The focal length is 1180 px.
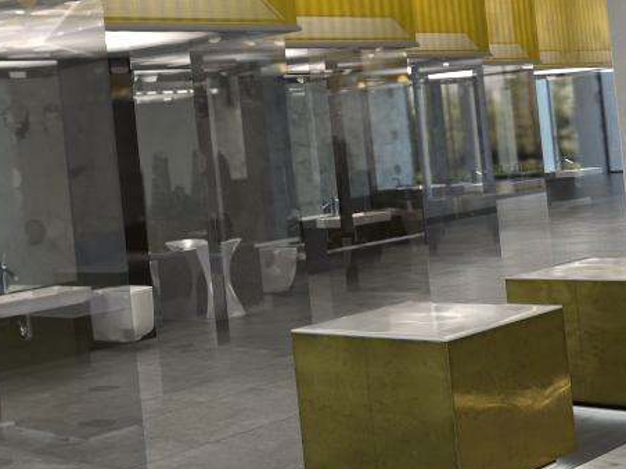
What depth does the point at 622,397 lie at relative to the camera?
1072 centimetres

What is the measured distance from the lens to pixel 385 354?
840 cm

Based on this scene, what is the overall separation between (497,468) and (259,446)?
2.40m

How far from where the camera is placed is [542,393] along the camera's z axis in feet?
29.6

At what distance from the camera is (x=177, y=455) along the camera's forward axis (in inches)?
394

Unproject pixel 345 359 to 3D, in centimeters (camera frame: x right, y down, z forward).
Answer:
(19, 87, 862)

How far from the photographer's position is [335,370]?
868 cm

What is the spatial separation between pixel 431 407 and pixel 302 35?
9552mm

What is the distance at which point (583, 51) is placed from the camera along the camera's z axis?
111ft

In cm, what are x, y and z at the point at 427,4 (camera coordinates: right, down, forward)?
(201, -421, 2225)

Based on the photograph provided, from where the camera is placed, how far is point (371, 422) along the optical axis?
854 cm

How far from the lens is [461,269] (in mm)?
22474

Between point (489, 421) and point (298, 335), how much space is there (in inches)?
55.3

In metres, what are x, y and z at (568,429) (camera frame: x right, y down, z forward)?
(1.76, 1.39, 9.28)

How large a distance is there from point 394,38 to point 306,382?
35.0 feet

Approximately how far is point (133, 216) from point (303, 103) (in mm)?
7497

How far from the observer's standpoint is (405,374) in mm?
8328
